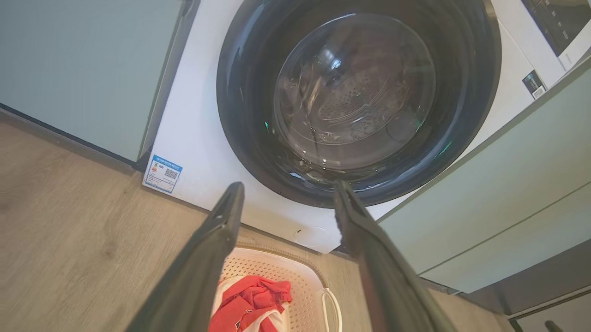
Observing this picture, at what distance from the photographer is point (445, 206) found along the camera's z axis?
642mm

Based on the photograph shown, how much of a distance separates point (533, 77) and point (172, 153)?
0.740 metres

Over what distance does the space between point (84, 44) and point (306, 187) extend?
1.577ft

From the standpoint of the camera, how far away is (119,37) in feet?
1.167

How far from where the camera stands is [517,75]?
0.402 meters

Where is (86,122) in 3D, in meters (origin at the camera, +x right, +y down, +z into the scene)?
(-0.434, -0.079, 0.459)

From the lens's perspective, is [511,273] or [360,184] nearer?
[360,184]

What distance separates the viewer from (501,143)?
1.667 feet

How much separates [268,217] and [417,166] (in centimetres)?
39.5

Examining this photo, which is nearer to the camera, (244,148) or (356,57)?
(356,57)

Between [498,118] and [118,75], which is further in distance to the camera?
[498,118]

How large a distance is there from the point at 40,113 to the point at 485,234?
1.270 meters

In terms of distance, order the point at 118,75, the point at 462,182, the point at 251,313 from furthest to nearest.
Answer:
the point at 462,182 > the point at 251,313 > the point at 118,75

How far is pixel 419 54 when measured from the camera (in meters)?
0.385

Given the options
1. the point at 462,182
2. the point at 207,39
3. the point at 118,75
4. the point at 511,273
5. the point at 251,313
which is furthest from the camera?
the point at 511,273

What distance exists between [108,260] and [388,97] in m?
0.650

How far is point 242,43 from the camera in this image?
335 millimetres

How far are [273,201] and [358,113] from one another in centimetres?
30.0

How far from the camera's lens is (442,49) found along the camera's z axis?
364 mm

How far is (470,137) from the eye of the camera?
426 millimetres

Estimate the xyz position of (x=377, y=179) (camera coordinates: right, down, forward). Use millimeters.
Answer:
(185, 42, 504)

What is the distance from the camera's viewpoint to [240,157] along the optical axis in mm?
456

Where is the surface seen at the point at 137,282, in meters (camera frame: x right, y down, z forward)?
(-0.317, 0.249, 0.447)
